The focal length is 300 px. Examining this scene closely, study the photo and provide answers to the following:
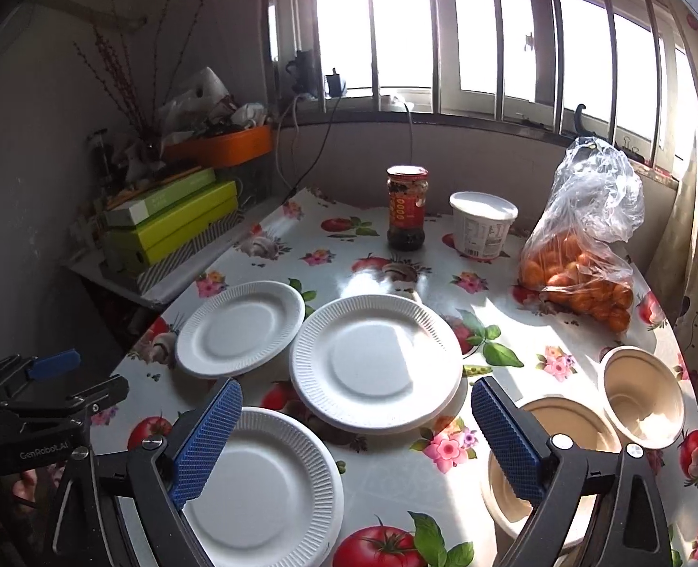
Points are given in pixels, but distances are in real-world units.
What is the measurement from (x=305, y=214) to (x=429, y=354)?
0.436m

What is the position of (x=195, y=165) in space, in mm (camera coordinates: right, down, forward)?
(-358, -281, 583)

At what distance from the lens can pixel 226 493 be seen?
0.186m

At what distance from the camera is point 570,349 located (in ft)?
0.925

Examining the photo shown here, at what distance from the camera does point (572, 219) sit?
0.321 m

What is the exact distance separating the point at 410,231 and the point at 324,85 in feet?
1.521

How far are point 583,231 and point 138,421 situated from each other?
0.624 metres

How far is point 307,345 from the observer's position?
1.002 ft

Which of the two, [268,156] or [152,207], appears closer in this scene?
[152,207]

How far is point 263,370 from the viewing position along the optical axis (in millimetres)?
302

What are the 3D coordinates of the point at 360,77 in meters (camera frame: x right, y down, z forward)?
(0.025, -0.515, 0.601)

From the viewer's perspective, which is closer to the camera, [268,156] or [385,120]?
[385,120]

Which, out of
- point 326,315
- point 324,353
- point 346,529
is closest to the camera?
point 346,529

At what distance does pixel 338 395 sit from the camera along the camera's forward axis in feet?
0.869

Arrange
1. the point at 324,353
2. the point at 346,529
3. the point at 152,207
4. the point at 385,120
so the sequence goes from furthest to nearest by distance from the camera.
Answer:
the point at 385,120
the point at 152,207
the point at 324,353
the point at 346,529

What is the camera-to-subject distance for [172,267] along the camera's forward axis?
1.657ft

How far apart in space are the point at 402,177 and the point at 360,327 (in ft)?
0.786

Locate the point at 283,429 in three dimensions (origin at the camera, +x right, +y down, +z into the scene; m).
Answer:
(-0.058, 0.128, 0.232)

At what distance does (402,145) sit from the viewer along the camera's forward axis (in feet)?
2.010

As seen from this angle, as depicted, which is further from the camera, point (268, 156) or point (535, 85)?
point (268, 156)

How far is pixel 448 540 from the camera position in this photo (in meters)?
0.146

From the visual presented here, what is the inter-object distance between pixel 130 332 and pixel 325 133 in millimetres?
835

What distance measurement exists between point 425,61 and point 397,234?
1.442 feet
